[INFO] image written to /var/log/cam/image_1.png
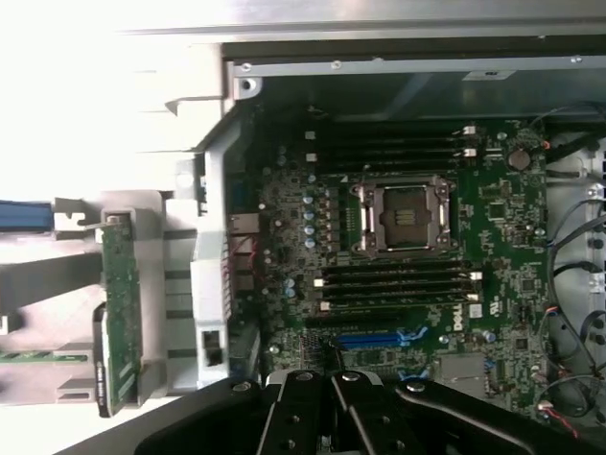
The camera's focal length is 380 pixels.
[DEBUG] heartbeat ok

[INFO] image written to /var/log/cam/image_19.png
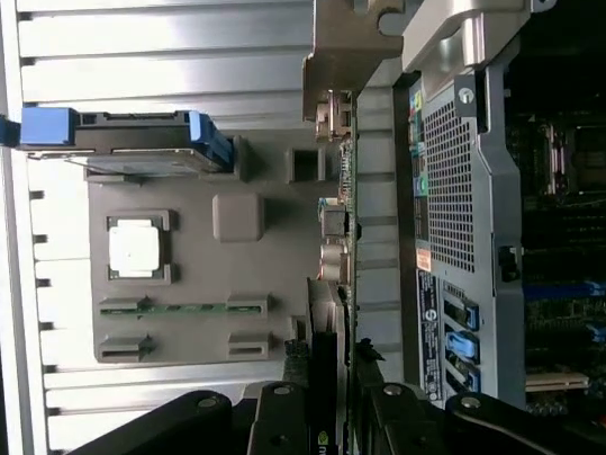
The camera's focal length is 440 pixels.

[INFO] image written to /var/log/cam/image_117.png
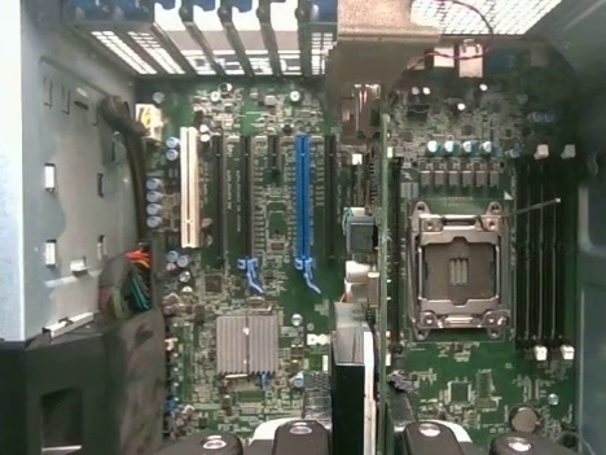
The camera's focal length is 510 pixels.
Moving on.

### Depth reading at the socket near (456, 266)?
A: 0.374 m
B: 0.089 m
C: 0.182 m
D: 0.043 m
A: 0.374 m

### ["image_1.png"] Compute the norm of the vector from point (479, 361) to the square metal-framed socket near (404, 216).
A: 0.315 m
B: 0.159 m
B: 0.159 m

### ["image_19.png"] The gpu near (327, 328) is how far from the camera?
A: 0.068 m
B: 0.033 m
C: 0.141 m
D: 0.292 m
C: 0.141 m

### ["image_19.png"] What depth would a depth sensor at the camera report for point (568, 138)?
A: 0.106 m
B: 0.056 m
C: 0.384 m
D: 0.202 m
C: 0.384 m

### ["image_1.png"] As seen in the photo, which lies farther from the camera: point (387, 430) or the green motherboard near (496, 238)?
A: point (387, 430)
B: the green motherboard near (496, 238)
B: the green motherboard near (496, 238)

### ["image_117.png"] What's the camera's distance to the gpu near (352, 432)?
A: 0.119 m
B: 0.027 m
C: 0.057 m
A: 0.119 m

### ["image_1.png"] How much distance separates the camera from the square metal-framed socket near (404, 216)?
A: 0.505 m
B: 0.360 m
B: 0.360 m

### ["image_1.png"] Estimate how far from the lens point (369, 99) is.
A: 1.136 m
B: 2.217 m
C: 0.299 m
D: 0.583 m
C: 0.299 m

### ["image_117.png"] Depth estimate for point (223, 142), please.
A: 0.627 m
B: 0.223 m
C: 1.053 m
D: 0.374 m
D: 0.374 m

